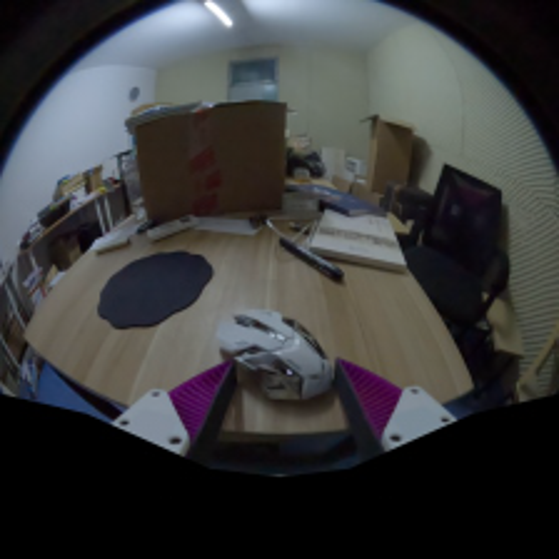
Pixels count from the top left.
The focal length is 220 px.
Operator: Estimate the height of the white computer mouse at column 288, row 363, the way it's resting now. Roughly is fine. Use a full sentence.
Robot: The white computer mouse at column 288, row 363 stands 4 centimeters high.
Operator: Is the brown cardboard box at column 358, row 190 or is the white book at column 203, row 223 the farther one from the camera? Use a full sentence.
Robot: Of the brown cardboard box at column 358, row 190 and the white book at column 203, row 223, the more distant from the viewpoint is the brown cardboard box.
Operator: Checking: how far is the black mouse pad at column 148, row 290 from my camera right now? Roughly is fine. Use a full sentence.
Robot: Looking through the camera, the black mouse pad at column 148, row 290 is about 30 centimeters away.
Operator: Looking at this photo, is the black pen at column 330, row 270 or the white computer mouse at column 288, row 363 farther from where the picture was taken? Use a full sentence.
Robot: Given the black pen at column 330, row 270 and the white computer mouse at column 288, row 363, the farther one from the lens is the black pen.
